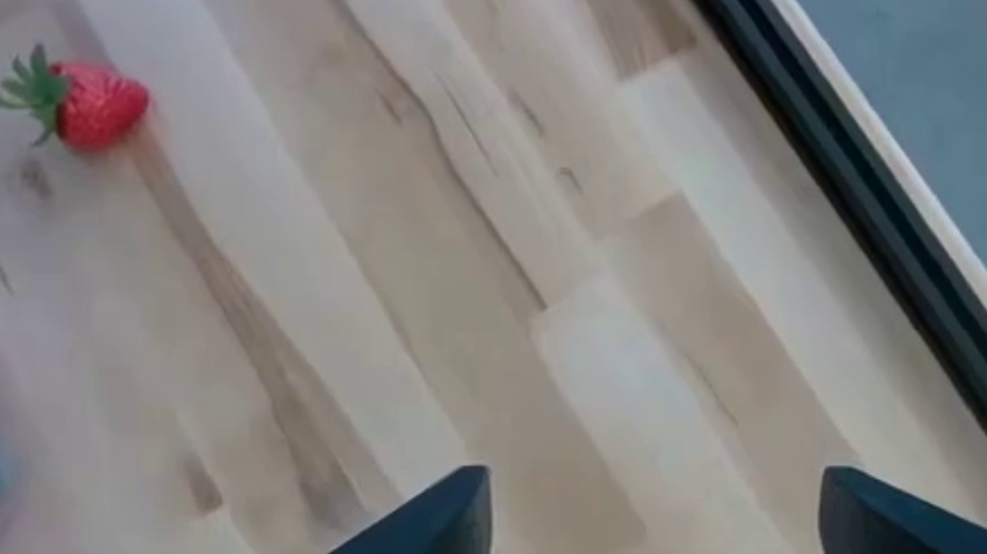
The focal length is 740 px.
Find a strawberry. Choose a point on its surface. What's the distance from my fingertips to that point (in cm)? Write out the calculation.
Where the fingertips would meet: at (677, 496), depth ≈ 10.9 cm
Strawberry: at (84, 102), depth ≈ 27.5 cm
Forward = object depth - fingertip depth = 27.5 - 10.9 = 16.6 cm
Right of the fingertips ≈ -20.8 cm
Down from the fingertips ≈ -12.0 cm
Distance = sqrt(forward^2 + right^2 + down^2) = sqrt(16.6^2 + (-20.8)^2 + (-12.0)^2) = 29.2 cm
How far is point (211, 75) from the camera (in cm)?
30.4
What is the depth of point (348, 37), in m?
0.311
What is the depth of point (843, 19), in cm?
130.7
